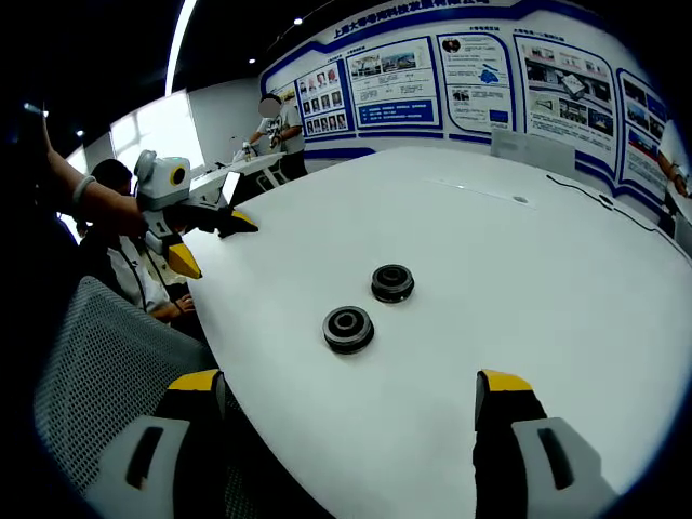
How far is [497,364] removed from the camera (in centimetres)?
14.8

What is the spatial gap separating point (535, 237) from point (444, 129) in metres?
2.149

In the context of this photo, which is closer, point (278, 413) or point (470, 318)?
point (278, 413)

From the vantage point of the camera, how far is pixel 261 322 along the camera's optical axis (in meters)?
0.230

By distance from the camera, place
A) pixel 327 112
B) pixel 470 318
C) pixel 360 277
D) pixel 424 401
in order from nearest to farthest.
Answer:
pixel 424 401, pixel 470 318, pixel 360 277, pixel 327 112

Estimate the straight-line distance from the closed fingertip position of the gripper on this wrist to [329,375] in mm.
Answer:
57

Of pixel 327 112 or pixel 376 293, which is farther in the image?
pixel 327 112

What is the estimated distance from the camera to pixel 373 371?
17.0cm

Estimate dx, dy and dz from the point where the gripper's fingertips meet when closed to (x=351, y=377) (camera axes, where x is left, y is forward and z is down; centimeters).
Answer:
(0.3, 4.2, 2.7)

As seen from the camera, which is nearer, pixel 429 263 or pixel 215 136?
pixel 429 263

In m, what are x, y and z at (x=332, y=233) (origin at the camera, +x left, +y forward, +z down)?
(0.029, 0.372, -0.056)

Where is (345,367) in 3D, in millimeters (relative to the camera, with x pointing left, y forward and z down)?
(4, 177, 83)

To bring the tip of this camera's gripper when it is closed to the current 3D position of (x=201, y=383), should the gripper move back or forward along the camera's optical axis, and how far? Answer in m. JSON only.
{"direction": "back", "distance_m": 0.040}

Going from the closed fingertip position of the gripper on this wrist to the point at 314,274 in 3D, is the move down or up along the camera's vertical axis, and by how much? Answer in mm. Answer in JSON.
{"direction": "up", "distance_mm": 53}

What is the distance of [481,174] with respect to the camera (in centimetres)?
57.6

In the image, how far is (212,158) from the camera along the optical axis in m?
3.391

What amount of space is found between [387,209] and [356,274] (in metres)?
0.199

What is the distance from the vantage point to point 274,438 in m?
0.128

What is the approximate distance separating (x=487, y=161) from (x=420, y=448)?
0.974m

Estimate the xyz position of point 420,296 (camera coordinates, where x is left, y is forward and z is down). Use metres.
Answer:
(-0.072, 0.229, 0.031)

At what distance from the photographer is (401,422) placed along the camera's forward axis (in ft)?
0.431

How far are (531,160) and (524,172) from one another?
0.223 m

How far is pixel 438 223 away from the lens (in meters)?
0.352

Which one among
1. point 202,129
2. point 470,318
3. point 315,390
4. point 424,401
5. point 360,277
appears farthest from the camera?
point 202,129

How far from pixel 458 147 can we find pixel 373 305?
7.550 ft

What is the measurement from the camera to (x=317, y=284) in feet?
0.884

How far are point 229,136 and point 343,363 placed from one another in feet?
15.445
